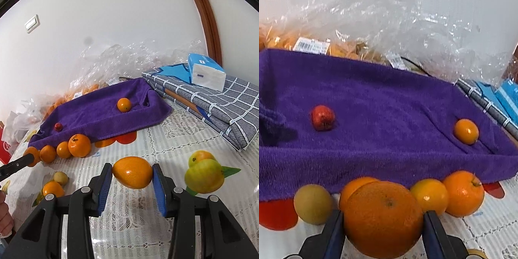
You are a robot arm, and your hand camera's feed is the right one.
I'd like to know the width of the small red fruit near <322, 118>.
0.9 inches
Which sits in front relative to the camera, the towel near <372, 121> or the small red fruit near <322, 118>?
The small red fruit
